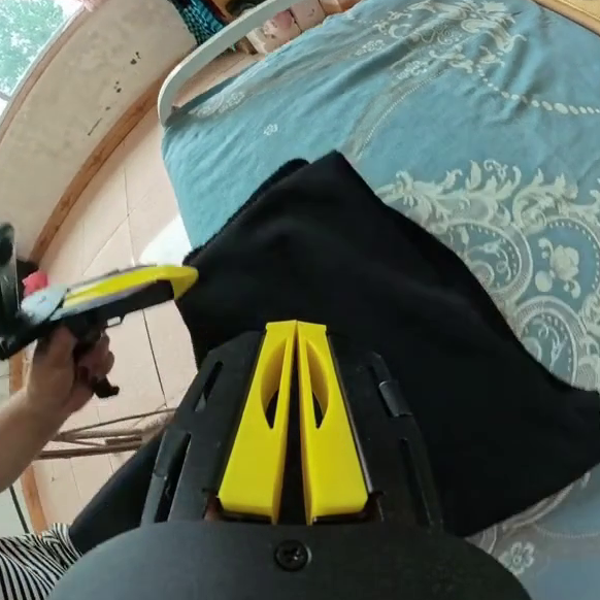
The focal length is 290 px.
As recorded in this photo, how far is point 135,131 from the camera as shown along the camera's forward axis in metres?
2.318

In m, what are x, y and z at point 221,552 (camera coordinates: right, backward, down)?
(-0.015, -0.039, 0.046)

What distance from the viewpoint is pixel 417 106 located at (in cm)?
36.3

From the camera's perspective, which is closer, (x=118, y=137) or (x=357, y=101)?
(x=357, y=101)

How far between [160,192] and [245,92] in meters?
1.479

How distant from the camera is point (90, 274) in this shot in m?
1.960

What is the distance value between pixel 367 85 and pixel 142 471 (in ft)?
2.242

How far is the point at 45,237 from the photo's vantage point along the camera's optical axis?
8.599 feet

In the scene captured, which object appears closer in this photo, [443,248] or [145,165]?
[443,248]

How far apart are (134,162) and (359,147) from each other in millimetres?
2476

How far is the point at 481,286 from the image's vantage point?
25.6 centimetres

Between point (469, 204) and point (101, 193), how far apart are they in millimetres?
2993

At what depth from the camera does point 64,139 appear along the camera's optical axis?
206.9cm

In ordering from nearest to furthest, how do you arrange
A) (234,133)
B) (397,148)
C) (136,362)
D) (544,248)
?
(544,248)
(397,148)
(234,133)
(136,362)

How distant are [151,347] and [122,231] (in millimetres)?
1039

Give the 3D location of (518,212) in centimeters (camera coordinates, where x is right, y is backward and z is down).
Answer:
(25.2, -27.5, -10.7)

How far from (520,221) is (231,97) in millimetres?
599

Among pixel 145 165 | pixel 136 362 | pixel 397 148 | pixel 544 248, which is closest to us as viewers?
pixel 544 248

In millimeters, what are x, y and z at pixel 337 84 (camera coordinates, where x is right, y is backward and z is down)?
(67, -436, -384)

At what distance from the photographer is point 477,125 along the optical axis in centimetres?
31.8

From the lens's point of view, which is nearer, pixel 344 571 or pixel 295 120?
pixel 344 571

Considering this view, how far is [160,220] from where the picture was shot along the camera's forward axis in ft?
5.397

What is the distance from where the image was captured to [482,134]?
0.312 metres
